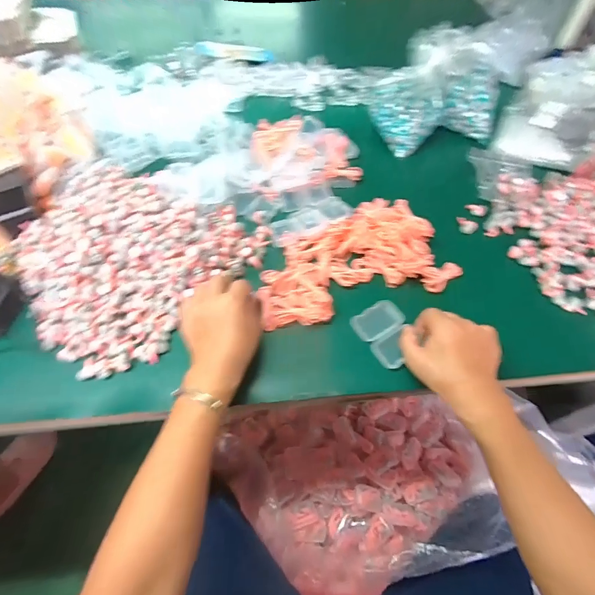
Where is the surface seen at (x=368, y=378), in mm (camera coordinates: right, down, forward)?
(79, 91, 399)

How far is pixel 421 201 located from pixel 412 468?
546mm

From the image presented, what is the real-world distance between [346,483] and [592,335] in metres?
0.453

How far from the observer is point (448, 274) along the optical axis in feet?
1.547

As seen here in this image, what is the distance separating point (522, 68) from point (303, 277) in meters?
0.752

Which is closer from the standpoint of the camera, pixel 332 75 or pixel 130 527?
pixel 130 527

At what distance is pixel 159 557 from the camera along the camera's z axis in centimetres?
26.6

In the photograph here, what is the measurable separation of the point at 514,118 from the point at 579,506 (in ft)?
1.998

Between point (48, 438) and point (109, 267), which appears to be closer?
point (109, 267)

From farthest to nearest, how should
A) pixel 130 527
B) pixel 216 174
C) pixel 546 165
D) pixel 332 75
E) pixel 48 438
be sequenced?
pixel 48 438
pixel 332 75
pixel 546 165
pixel 216 174
pixel 130 527

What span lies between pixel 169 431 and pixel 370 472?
16.99 inches

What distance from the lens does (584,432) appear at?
799mm

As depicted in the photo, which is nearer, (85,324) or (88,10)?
(85,324)

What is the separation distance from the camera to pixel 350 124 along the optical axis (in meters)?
0.766

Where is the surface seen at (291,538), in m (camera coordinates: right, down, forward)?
(-0.009, 0.403, 0.597)

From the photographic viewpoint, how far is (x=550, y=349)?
1.920 ft

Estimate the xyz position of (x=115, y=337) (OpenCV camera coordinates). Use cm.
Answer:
(-20.7, 4.6, 40.5)

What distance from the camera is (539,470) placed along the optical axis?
12.25 inches

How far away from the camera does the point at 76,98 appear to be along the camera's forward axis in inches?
25.49

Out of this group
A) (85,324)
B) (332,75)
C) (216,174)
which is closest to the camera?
(85,324)

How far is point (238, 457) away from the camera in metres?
0.700

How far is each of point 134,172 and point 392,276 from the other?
0.425m

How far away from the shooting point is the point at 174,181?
48.9 centimetres
